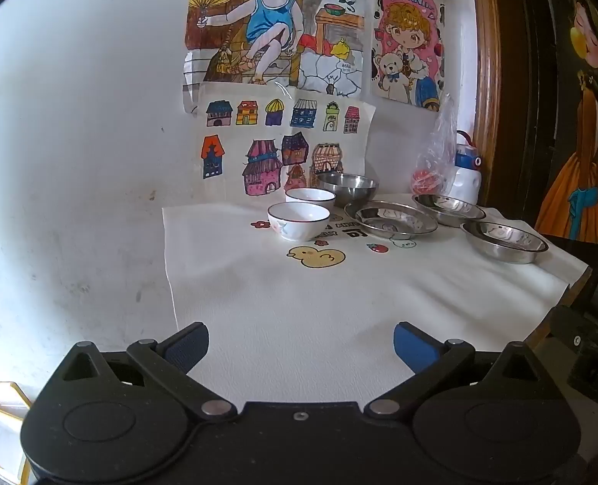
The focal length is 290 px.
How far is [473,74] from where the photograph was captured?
618 mm

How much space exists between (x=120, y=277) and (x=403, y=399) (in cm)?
60.7

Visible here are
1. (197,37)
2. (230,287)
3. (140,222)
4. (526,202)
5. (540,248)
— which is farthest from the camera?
(526,202)

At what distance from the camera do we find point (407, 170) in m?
0.715

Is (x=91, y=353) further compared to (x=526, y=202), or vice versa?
(x=526, y=202)

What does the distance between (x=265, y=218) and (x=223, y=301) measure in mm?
237

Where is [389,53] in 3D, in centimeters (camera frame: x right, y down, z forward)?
(21.5, -46.0, 55.8)

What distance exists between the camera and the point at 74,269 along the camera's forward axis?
461mm

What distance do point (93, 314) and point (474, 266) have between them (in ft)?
2.453

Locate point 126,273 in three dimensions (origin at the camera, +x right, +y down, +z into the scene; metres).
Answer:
(-0.360, 0.061, 0.519)

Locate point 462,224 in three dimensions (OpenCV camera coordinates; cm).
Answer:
(28.8, -3.4, 44.8)

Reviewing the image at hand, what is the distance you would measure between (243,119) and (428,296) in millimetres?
439

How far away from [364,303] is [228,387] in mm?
156

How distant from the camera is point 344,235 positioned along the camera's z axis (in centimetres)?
43.5

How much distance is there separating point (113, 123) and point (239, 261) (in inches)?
14.14

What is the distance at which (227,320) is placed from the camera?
24.1cm

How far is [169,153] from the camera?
473 millimetres

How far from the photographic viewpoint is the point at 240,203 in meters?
0.550

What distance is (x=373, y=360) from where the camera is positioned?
20.6cm

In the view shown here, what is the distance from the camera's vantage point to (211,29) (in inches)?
15.66

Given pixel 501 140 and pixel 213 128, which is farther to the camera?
pixel 501 140

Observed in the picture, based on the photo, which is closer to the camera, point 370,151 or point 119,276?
point 119,276

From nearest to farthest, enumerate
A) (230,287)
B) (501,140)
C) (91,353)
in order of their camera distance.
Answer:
1. (91,353)
2. (230,287)
3. (501,140)
